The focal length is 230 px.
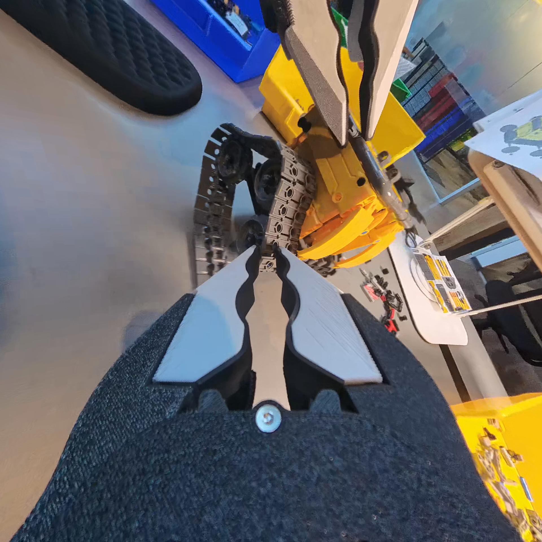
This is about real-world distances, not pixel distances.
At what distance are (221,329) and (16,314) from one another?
0.13m

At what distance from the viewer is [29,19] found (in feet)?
0.64

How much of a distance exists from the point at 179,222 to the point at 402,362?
19.4cm

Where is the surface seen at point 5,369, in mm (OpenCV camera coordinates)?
(-134, 50, 115)

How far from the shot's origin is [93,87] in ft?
0.70

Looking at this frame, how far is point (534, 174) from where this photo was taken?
0.25 m

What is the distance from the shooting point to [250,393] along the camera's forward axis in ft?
0.57

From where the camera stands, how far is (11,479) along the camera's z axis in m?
0.10

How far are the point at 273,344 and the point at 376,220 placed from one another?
130mm

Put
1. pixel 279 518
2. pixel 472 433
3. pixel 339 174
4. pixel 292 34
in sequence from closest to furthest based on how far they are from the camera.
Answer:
pixel 279 518 < pixel 292 34 < pixel 339 174 < pixel 472 433

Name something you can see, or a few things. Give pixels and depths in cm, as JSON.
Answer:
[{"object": "blue bin", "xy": [234, 50], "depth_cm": 31.5}, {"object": "black mat", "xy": [111, 50], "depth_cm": 21.7}, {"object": "tracked yellow model", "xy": [337, 187], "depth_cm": 14.8}, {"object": "bench", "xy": [88, 220], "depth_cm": 16.4}, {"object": "grey track", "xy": [286, 202], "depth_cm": 14.8}]

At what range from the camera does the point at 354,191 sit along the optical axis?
0.460 ft

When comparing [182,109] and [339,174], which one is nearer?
[339,174]

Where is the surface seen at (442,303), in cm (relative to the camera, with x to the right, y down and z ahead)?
(29.5, 5.6, 39.1)

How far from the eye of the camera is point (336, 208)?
0.15 metres

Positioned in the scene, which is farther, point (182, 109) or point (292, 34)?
point (182, 109)

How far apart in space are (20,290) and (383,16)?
0.24m

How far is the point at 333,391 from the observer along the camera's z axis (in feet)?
0.20
